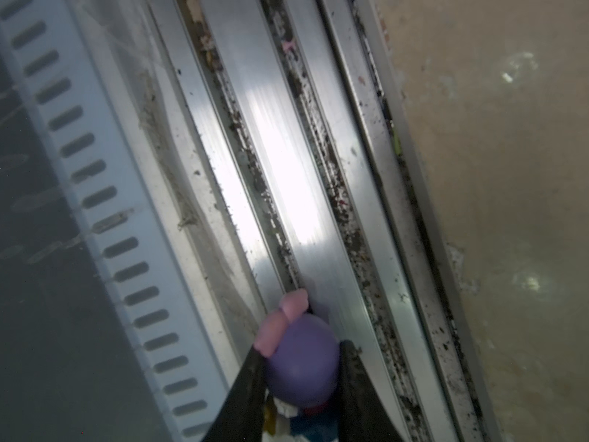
Query: Between the purple-hooded figurine near (x=301, y=367) and the aluminium rail near (x=287, y=172), what's closest to the camera? Reply in plain English.
Result: Of the purple-hooded figurine near (x=301, y=367) and the aluminium rail near (x=287, y=172), the shallower in depth is the purple-hooded figurine.
Query: Estimate how far from the lens the slotted white duct near (x=104, y=199) is. Report lengths in centimeters. Reply in plain English.
Result: Measured from the camera, the slotted white duct near (x=104, y=199) is 10.8 cm away.
Query: Please tell me the depth of the point at (x=427, y=207) as seen from the camera. Report lengths in centimeters. Reply in plain English.
Result: In camera coordinates, the point at (x=427, y=207) has a depth of 9.3 cm.
Query: From the camera's point of view, which is nearer: the point at (x=501, y=122) or the point at (x=70, y=290)? Reply in plain English.
Result: In this photo, of the point at (x=501, y=122) and the point at (x=70, y=290), the one closer to the camera is the point at (x=501, y=122).
Query: distance camera the point at (x=297, y=361)
Report lengths in centimeters. Reply in plain English.
Result: From the viewpoint of this photo, the point at (x=297, y=361) is 7.9 cm away.
Query: What is the depth value of the point at (x=16, y=181)? Report lengths in centimeters. Reply in plain English.
Result: Measured from the camera, the point at (x=16, y=181) is 11.3 cm away.
Query: Tell me if the point at (x=124, y=74) is nearer to the camera than 6 cm. Return a boolean.
Result: false
